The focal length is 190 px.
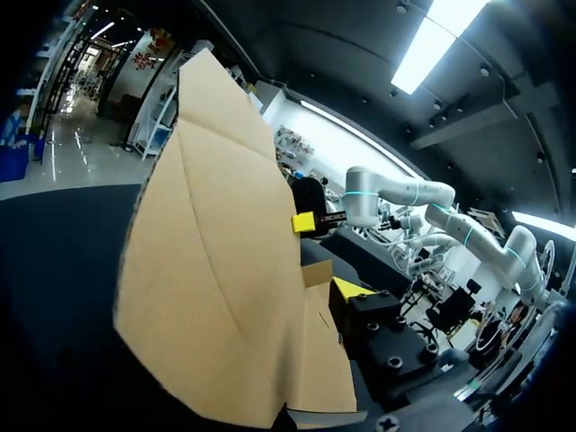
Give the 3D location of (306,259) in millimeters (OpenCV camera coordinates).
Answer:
(51, 147, 563)

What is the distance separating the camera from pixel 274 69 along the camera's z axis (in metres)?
3.818

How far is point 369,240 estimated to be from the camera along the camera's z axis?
5.382ft

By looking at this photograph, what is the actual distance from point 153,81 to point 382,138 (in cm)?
491.6

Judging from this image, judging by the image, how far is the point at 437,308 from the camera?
2.798 metres

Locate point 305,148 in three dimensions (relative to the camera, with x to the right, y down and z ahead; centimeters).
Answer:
(41.8, -165.2, 485.0)

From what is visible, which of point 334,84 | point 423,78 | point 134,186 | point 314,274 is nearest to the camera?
point 314,274

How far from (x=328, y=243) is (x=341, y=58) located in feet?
11.794

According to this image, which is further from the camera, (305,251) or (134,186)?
(305,251)

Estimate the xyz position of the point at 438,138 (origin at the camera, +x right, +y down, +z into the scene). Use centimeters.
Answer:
(278.4, -136.6, 254.7)

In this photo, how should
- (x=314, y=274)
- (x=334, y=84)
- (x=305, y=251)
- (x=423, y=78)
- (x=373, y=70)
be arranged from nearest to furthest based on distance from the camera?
(x=314, y=274) < (x=305, y=251) < (x=423, y=78) < (x=373, y=70) < (x=334, y=84)

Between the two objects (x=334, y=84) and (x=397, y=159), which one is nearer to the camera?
(x=334, y=84)

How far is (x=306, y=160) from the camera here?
191.78 inches

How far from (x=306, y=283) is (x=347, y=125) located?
16.358 ft

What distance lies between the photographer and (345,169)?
185.95 inches

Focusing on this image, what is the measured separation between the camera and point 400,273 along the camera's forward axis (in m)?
1.188

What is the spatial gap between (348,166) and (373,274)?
12.981 ft

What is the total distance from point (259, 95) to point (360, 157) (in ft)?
10.237

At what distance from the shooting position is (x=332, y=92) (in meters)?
4.066

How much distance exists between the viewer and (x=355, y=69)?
2.860m

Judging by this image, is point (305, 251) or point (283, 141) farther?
point (283, 141)

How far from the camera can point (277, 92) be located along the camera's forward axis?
4.208m

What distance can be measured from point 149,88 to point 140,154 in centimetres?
109.6
